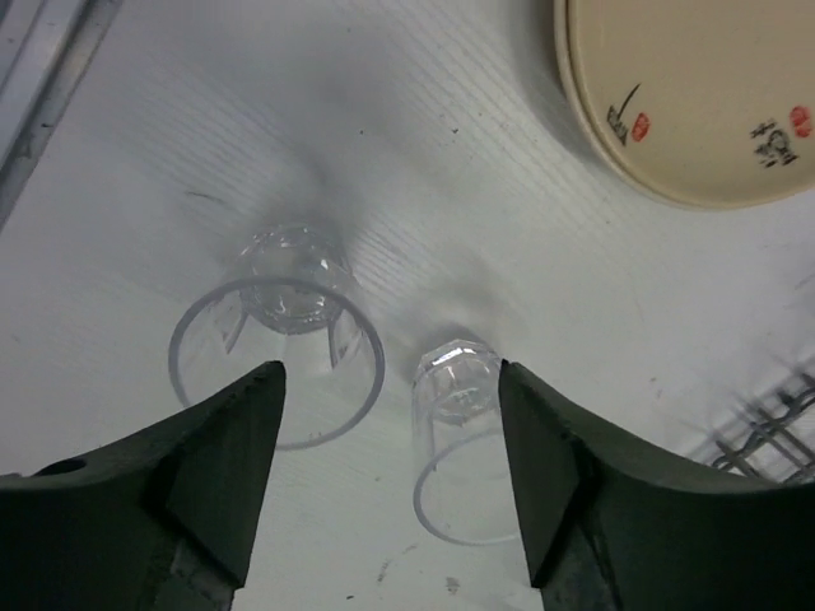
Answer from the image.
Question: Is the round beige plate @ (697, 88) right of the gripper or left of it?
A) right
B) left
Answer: A

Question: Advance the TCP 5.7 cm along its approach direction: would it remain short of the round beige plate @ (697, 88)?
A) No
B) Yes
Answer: B

